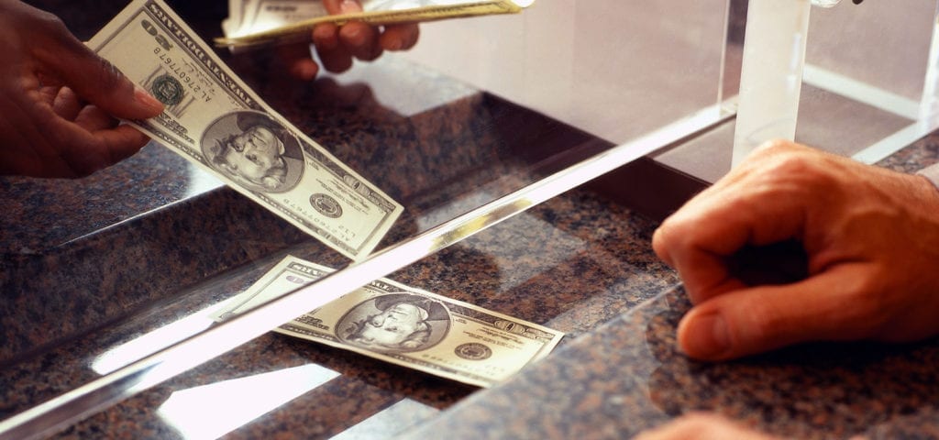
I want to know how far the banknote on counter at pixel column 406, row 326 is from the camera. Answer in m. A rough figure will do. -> approx. 0.63 m
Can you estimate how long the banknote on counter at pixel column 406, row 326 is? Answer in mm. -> approx. 146 mm
